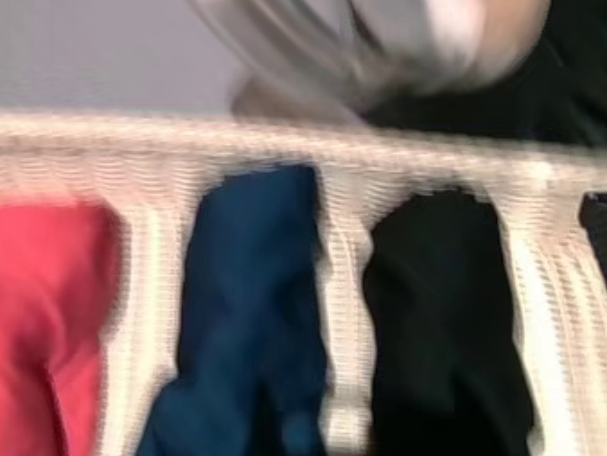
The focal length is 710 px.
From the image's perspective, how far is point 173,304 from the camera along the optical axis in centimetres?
42.4

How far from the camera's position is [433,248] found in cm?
40.9

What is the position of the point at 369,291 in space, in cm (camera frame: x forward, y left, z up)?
(42.7, -3.7, -3.7)

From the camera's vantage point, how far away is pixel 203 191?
428 mm

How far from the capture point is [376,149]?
0.41 metres

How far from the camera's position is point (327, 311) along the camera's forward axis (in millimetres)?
437

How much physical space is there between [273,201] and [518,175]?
148mm

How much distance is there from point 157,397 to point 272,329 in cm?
7.3

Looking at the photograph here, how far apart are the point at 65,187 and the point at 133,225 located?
0.05 m

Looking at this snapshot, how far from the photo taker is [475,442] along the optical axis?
38.7 centimetres

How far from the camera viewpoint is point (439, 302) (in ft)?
1.30

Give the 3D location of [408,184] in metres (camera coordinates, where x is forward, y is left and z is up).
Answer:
(0.430, -0.062, 0.027)

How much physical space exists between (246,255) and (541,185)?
18.5 centimetres

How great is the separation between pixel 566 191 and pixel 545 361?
10.4 cm

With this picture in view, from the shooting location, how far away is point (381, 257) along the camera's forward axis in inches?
16.34

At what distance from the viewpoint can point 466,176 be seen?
0.43m

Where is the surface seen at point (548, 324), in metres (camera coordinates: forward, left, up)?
(0.460, -0.149, -0.058)

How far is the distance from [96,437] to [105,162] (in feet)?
0.51
